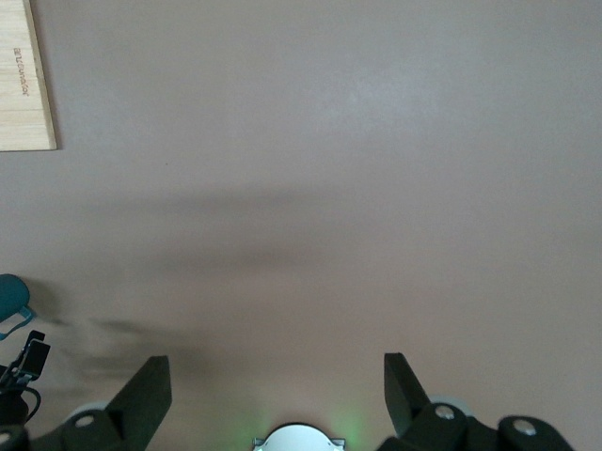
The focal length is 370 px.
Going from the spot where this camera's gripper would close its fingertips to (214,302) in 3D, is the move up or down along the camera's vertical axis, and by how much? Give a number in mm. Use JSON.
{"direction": "down", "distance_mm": 77}

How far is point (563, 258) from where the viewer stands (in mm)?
614

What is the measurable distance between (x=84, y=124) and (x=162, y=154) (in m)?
0.138

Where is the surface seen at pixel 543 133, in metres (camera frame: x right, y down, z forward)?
(0.378, -0.147, 0.569)

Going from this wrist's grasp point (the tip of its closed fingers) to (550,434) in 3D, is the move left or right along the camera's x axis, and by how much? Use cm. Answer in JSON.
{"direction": "right", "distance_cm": 7.5}

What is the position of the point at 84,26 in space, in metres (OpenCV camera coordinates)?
(-0.342, -0.313, 0.563)

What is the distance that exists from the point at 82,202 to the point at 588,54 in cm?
84.4

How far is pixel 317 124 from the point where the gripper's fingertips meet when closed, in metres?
0.476

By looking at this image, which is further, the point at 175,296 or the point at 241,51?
the point at 175,296

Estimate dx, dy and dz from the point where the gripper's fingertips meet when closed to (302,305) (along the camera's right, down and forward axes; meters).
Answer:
(0.009, 0.082, 0.493)

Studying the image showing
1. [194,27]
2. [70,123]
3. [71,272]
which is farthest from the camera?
[71,272]

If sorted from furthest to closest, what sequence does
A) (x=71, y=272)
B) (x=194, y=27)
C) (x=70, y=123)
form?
(x=71, y=272) > (x=70, y=123) > (x=194, y=27)

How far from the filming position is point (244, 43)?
1.832ft

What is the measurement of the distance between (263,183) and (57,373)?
0.567 metres

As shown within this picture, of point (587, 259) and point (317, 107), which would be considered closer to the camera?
point (317, 107)

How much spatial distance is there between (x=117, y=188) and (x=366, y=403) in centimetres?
60.6

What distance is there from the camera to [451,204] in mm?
602

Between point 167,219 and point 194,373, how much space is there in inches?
12.04

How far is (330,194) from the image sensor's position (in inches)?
23.92

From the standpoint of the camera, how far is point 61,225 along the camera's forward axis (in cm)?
64.2

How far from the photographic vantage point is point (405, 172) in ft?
1.946

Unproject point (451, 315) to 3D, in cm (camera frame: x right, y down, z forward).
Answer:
(26.4, 15.8, 64.8)

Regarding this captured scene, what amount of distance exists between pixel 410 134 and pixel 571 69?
25.4 centimetres

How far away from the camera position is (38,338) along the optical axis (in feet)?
1.839

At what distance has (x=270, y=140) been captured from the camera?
0.591 m

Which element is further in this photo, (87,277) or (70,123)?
(87,277)

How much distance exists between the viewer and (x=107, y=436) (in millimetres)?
96
